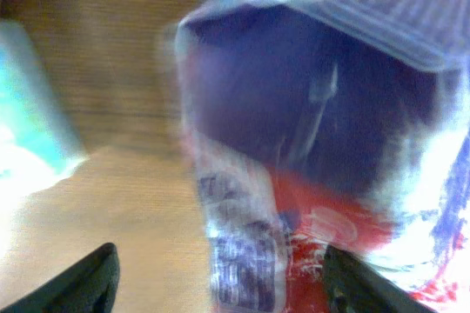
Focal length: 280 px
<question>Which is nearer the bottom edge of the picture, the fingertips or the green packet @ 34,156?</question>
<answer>The fingertips.</answer>
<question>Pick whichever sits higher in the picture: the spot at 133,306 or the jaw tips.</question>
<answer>The jaw tips.</answer>
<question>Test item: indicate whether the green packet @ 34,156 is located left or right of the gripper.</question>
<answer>Left.</answer>
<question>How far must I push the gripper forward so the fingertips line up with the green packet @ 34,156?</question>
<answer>About 0.056 metres.</answer>
